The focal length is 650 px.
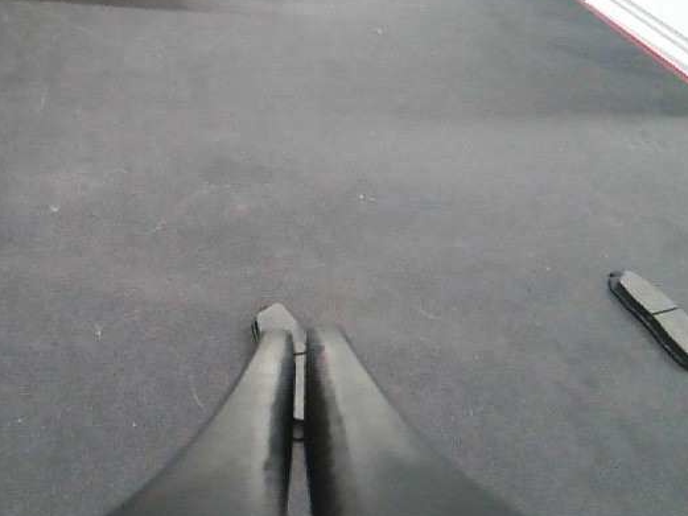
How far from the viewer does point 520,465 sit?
1.464 feet

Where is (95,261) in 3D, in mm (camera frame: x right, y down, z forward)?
(-191, 3, 492)

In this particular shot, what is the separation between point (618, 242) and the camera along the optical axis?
0.66m

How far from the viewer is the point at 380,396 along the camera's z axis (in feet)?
0.30

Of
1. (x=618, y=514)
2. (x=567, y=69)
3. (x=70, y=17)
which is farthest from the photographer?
(x=567, y=69)

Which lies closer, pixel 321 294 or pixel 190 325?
pixel 190 325

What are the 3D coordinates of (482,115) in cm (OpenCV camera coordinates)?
(17.1, -17.7, 81.0)

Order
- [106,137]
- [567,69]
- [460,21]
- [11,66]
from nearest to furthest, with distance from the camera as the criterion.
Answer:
[106,137] → [11,66] → [567,69] → [460,21]

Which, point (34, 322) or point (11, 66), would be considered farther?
point (11, 66)

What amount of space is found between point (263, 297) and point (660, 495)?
298mm

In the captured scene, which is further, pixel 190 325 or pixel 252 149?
pixel 252 149

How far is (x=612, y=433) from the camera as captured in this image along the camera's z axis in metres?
0.48

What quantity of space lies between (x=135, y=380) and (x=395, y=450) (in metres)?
0.38

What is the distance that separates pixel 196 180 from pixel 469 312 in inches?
10.63

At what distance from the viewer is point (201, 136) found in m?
0.65

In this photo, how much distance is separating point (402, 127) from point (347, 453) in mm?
694

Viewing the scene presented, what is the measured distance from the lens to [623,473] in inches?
18.10

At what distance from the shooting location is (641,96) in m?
0.94

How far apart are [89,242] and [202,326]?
124 mm

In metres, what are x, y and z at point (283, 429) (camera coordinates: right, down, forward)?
(-0.008, 0.022, 0.086)

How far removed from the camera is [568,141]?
801 mm

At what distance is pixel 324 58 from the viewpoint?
846 mm

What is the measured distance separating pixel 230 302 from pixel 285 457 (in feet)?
1.36
